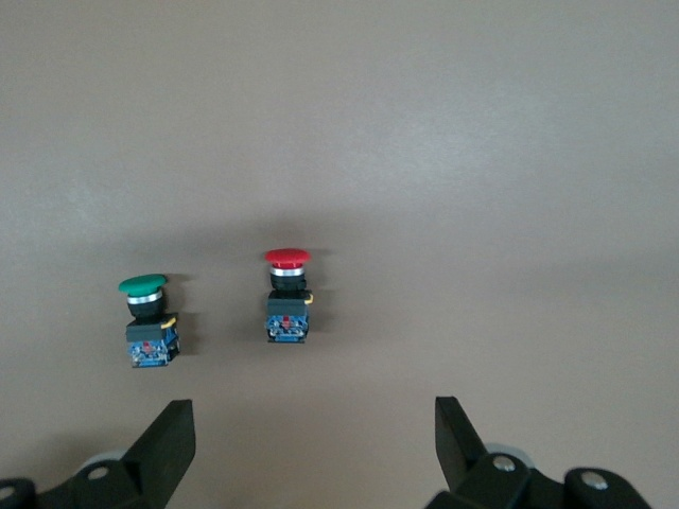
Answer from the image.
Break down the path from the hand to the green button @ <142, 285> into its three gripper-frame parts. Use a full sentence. Seen from the gripper's frame, the fingertips reach the green button @ <142, 285> by moving 6.2 in to the left, 0.5 in up and 7.4 in forward.
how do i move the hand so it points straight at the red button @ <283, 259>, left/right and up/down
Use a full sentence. The in-plane displacement between the gripper axis and the red button @ <283, 259> amounts to 1.4 in to the left and 1.4 in up.
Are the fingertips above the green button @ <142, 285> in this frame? No.
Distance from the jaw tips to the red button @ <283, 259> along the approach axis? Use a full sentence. To be level with the red button @ <283, 259>, the gripper must still advance 7.2 in.
